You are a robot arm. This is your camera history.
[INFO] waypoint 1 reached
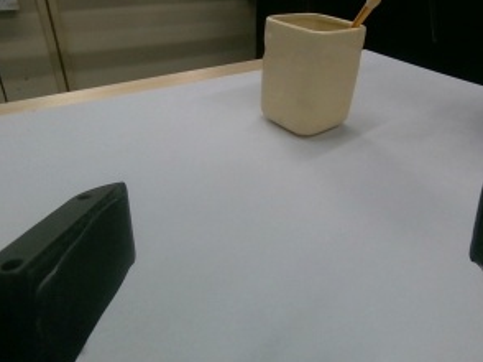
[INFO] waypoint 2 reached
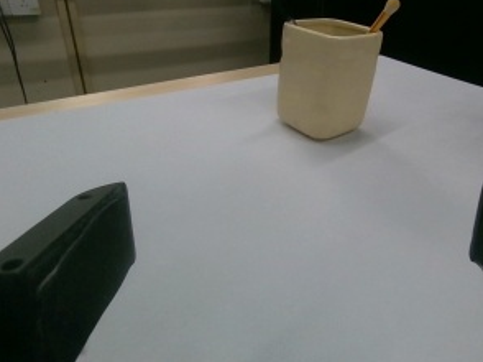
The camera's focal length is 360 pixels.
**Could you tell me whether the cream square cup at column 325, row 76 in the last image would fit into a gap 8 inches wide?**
yes

